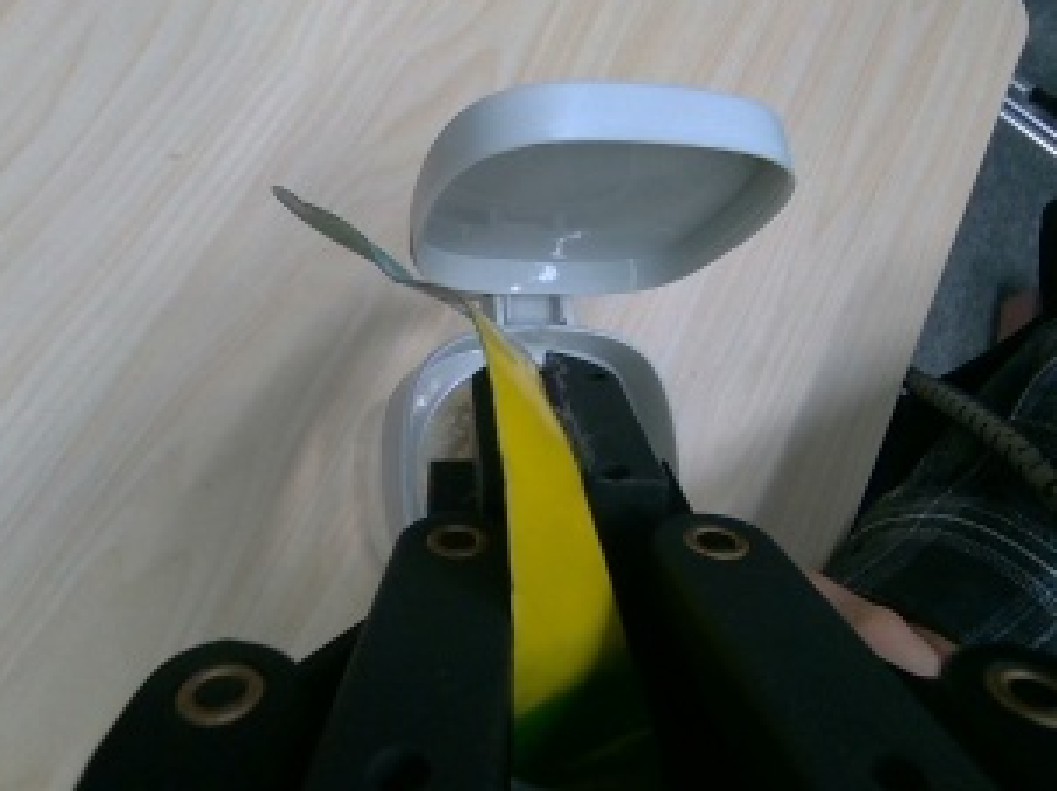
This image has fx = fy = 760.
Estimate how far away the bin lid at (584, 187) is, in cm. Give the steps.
Real size ≈ 7.1 cm
Edge pixels: (418, 187), (789, 187)
Apparent size = 789 - 418 = 371 px
Depth = focal length × real size / apparent size = 760 × 7.1 / 371 = 14.5 cm
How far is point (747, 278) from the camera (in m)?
0.337
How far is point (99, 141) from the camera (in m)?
0.284
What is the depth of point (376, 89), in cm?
31.4
